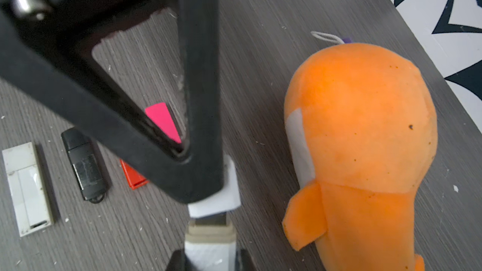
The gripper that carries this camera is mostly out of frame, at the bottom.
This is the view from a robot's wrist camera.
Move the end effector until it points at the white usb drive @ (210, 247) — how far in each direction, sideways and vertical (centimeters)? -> left by 0.1 centimeters; up by 1.2 centimeters
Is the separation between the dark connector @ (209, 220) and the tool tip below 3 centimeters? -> yes
